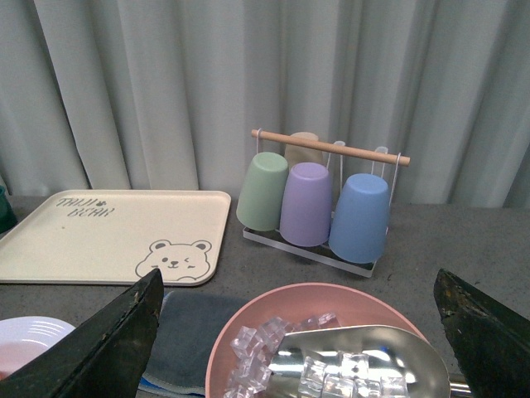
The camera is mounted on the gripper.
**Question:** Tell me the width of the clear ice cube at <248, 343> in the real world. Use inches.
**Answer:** 1.0 in.

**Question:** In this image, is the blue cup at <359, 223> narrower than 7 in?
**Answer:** Yes.

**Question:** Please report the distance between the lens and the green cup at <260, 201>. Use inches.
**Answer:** 19.4 in.

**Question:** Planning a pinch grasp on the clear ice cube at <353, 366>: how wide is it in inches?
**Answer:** 1.0 in.

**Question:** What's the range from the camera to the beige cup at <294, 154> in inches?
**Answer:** 21.9 in.

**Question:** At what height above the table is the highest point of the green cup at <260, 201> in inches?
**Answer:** 6.5 in.

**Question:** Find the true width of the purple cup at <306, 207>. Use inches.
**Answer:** 2.8 in.

